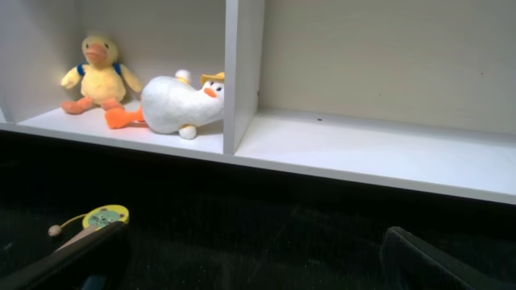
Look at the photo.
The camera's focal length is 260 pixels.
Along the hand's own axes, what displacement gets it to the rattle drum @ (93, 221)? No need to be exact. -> 0.20 m to the left, 0.16 m down, 0.16 m forward
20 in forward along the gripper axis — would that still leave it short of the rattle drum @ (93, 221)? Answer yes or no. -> No
